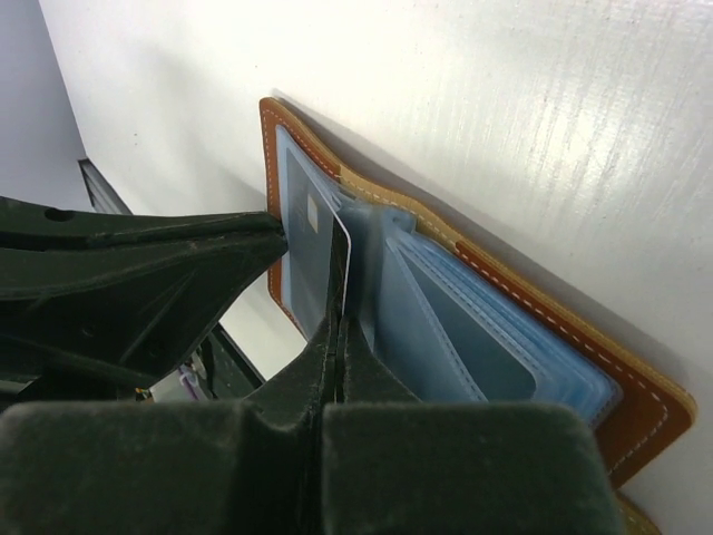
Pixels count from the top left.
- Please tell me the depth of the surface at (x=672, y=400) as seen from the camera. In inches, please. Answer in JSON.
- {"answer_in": 3.3}
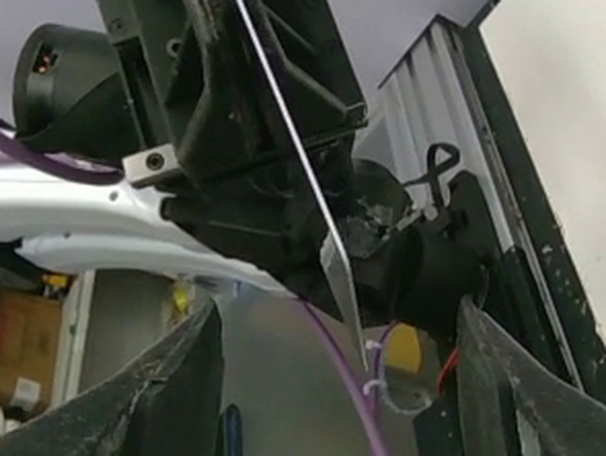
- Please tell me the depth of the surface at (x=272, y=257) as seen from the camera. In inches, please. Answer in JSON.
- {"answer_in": 16.1}
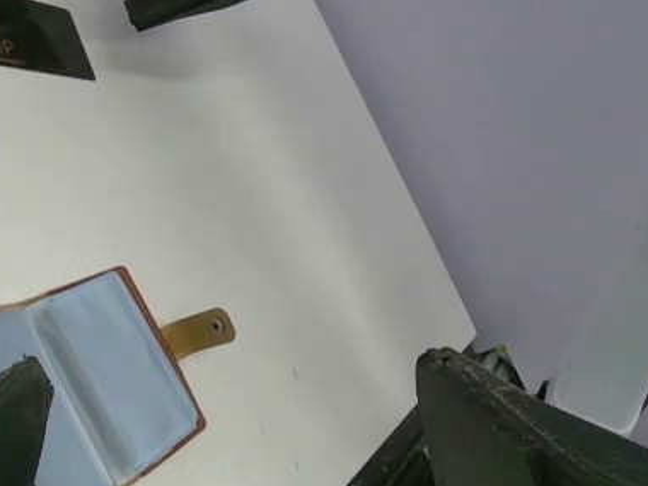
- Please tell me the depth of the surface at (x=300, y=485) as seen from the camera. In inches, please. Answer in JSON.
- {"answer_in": 16.6}
